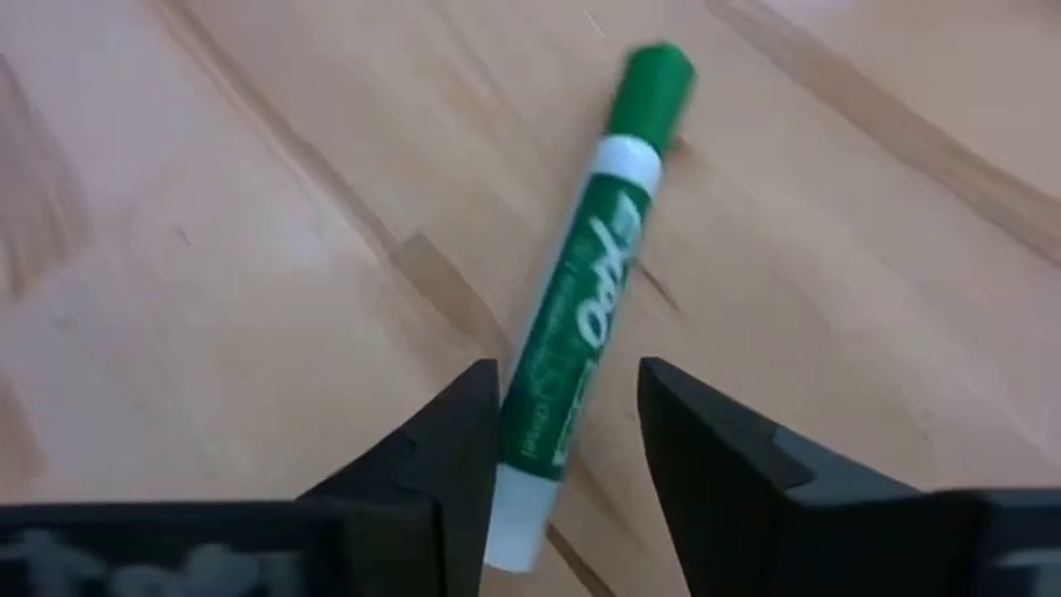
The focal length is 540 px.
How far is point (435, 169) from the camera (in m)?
0.141
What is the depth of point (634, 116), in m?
0.122
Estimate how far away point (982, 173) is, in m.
0.121
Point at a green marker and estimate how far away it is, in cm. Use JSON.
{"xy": [577, 339], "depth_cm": 10.8}
